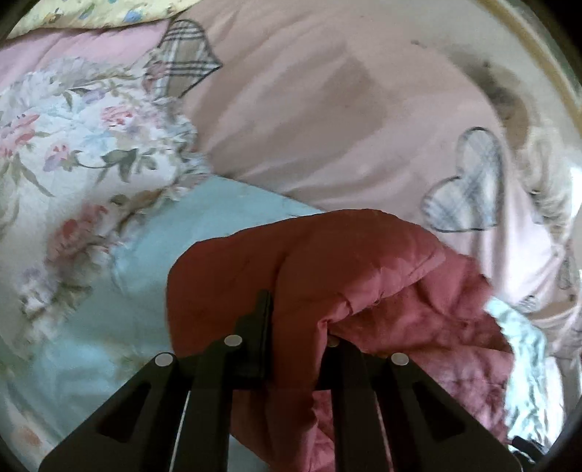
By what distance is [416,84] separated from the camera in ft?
0.80

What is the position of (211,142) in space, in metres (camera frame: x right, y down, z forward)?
(-0.139, -0.167, 0.362)

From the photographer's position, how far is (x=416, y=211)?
0.35 m

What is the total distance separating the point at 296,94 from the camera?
291mm

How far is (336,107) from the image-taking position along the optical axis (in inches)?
11.35

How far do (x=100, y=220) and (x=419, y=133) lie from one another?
44.7cm

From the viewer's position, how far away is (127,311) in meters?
0.19

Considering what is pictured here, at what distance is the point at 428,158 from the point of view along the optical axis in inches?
11.45

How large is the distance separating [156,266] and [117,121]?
191 millimetres

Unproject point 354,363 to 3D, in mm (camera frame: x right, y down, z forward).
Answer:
(23, 45, 69)

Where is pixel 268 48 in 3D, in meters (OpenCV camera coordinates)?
(-0.031, -0.286, 0.256)

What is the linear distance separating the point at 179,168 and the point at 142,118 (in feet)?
0.33

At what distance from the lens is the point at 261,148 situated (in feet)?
1.16

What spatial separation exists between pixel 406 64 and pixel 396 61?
1.7 cm

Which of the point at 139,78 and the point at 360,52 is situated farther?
the point at 360,52

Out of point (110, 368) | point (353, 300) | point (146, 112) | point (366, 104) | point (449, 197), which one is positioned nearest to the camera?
point (353, 300)

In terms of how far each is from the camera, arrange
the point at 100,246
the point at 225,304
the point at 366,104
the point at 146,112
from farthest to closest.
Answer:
the point at 366,104 > the point at 146,112 > the point at 100,246 > the point at 225,304

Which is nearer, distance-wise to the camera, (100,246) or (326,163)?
(100,246)

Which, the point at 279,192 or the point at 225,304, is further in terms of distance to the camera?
the point at 279,192

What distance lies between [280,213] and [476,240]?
40.0 centimetres

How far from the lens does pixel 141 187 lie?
24.3 centimetres

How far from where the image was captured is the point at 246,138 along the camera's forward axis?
0.35m

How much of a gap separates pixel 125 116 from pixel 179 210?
161 millimetres
